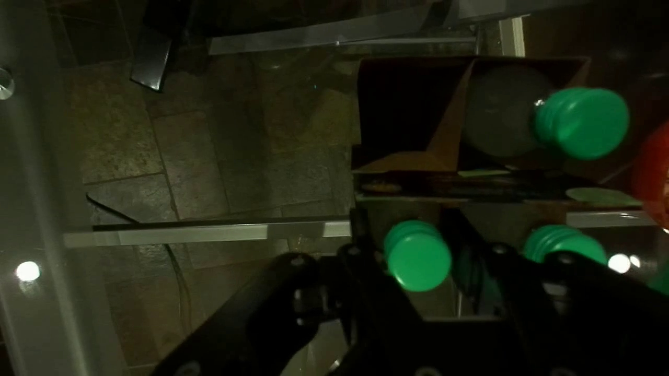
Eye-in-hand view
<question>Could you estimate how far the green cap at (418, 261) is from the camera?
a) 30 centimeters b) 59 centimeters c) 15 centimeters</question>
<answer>c</answer>
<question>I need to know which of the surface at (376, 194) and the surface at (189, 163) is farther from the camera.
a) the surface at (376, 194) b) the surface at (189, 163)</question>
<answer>b</answer>
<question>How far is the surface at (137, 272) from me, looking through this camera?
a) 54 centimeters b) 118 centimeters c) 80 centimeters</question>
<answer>b</answer>
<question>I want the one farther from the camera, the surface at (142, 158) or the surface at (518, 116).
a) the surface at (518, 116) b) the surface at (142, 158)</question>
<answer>b</answer>
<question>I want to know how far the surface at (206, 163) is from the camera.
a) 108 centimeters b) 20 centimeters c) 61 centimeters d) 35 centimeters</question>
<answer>a</answer>
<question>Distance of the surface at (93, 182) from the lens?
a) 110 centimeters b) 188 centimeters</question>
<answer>a</answer>
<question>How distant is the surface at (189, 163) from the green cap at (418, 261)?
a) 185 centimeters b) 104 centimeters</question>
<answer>b</answer>
